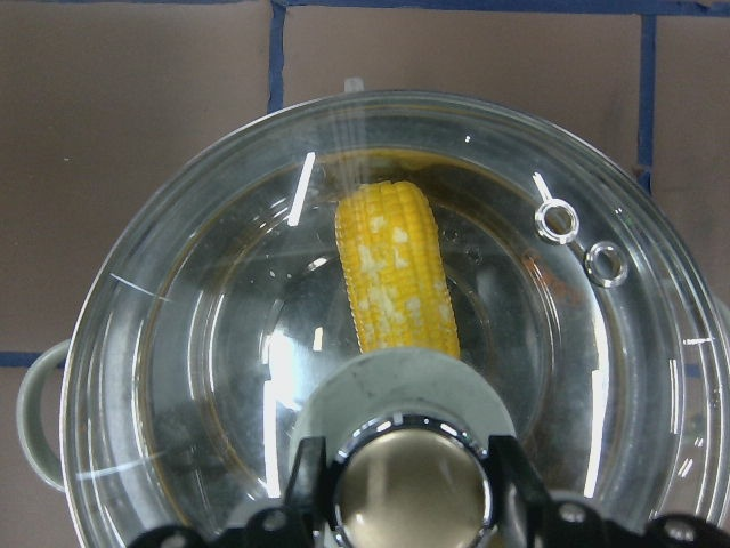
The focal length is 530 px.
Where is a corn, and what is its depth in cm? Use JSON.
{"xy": [386, 231], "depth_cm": 24.6}
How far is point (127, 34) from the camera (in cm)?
34.0
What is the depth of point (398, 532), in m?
0.133
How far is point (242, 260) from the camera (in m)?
0.260
